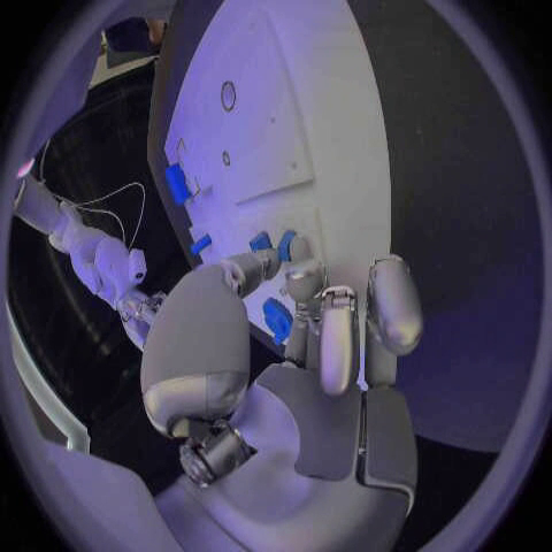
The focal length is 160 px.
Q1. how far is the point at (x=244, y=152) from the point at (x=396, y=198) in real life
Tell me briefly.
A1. I get 0.123 m.

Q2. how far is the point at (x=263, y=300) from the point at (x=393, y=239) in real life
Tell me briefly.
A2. I get 0.205 m.

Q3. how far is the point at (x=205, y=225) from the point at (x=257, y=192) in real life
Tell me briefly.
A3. I get 0.168 m.

